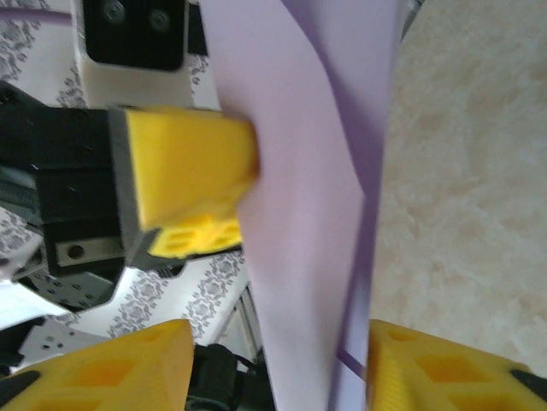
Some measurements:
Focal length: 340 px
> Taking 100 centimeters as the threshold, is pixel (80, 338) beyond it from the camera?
No.
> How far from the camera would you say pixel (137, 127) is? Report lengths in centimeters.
8.7
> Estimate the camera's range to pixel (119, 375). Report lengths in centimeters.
7.1
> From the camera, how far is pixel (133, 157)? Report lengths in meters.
0.088
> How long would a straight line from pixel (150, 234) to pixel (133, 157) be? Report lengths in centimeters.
2.1
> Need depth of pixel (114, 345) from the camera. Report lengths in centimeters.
7.4
